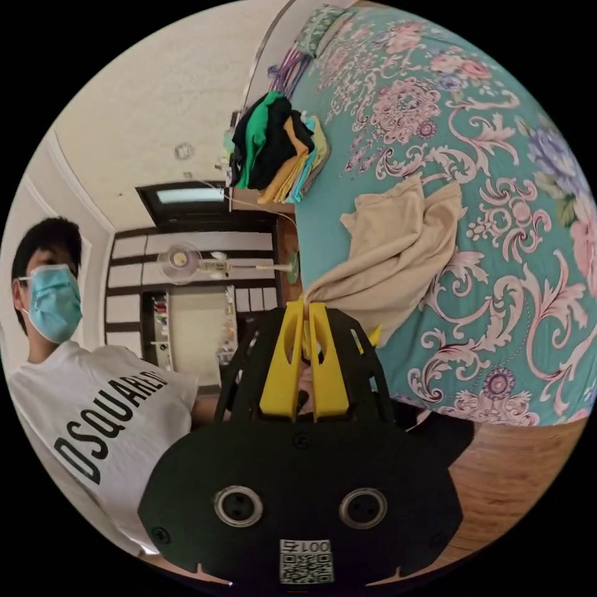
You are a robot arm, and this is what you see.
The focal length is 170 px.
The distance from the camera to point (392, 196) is 260 mm.
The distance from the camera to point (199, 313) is 2413 mm.
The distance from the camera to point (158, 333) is 2093 mm.
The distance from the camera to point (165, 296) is 2173 mm.
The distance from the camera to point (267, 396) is 63 mm.
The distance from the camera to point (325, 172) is 503 mm.
